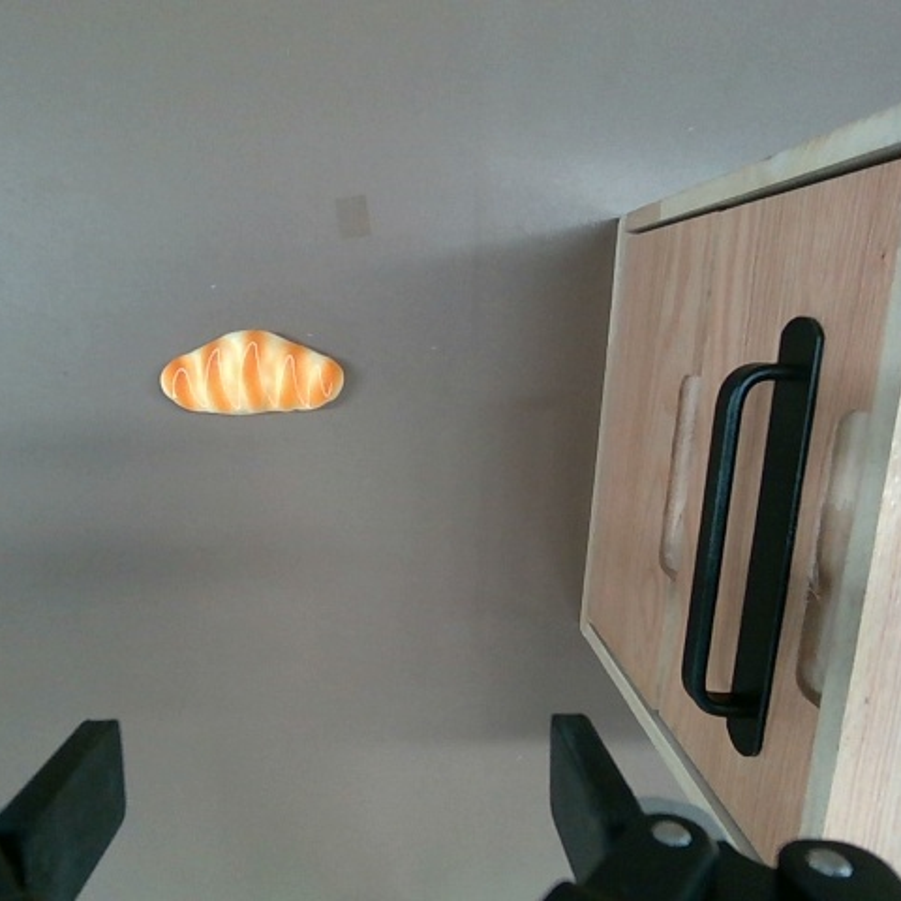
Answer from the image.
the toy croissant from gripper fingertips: 40 cm
